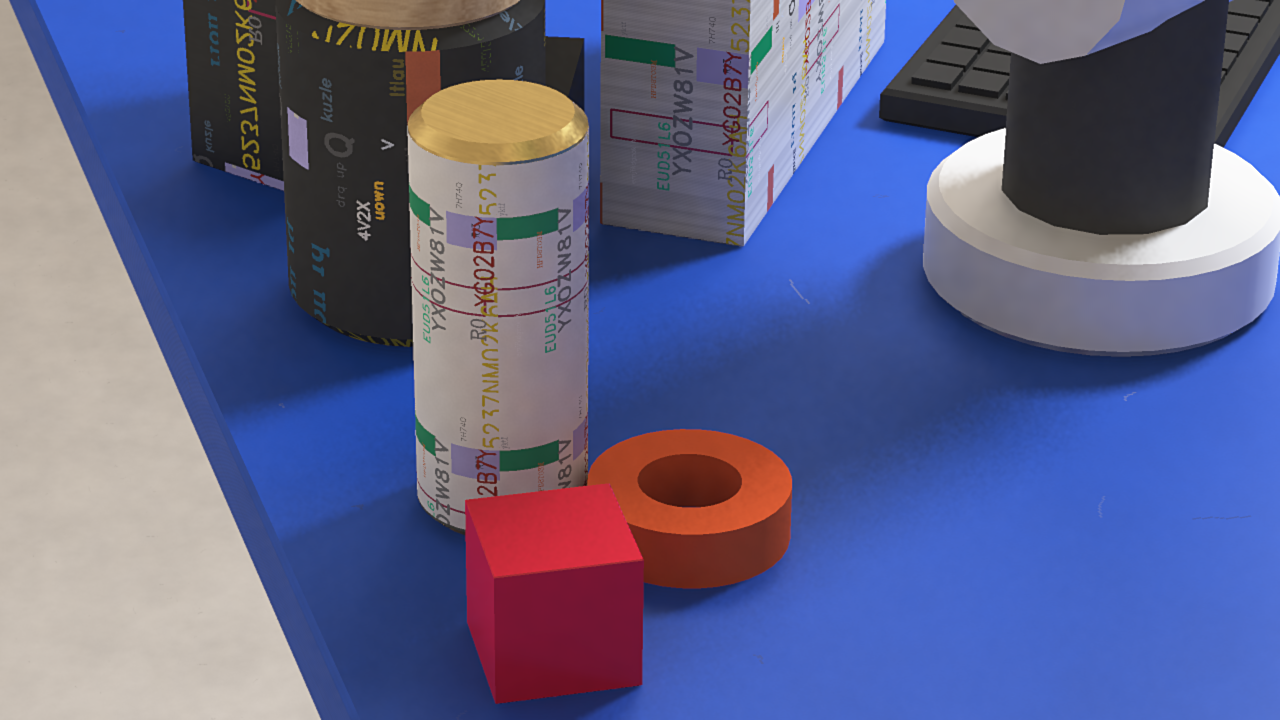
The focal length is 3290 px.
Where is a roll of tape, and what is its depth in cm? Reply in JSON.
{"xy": [723, 496], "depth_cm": 101.9}
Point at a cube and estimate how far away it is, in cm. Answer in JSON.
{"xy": [554, 593], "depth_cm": 91.7}
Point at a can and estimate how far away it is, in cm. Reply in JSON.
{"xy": [498, 293], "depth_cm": 96.1}
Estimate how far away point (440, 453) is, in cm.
99.5
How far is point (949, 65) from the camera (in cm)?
128.8
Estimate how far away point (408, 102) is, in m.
1.06
